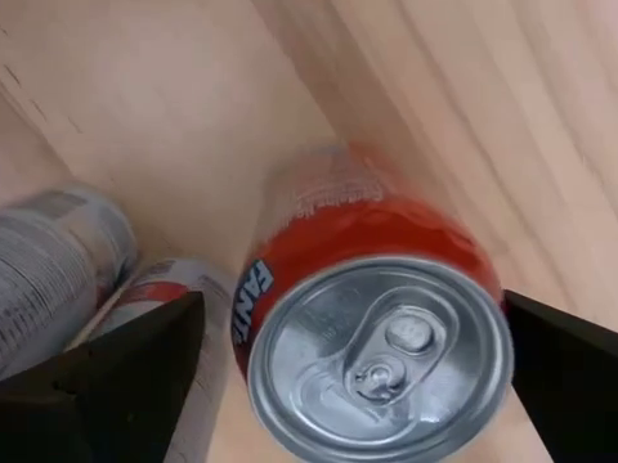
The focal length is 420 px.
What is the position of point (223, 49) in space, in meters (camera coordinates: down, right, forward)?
(-0.076, -0.036, 0.175)

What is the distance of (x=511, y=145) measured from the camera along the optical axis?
0.19 meters

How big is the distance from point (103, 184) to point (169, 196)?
0.101 ft

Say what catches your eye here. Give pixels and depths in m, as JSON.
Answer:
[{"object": "orange aluminium can", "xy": [370, 337], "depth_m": 0.078}]

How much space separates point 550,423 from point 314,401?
49 mm

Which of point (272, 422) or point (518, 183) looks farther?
point (518, 183)

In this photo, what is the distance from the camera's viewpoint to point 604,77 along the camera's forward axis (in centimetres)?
17.8

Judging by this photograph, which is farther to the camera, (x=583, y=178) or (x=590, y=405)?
(x=583, y=178)

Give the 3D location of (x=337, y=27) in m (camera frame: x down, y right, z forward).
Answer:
(-0.084, 0.012, 0.172)

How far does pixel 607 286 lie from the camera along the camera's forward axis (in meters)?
0.21

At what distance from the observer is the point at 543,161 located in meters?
0.19

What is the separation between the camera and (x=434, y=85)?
0.588ft

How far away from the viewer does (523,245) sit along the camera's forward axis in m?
0.20

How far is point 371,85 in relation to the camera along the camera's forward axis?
17.9 centimetres

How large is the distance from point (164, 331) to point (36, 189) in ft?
0.51

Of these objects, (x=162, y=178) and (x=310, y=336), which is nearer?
(x=310, y=336)

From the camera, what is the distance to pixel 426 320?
3.03 inches

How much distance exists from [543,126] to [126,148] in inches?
7.43
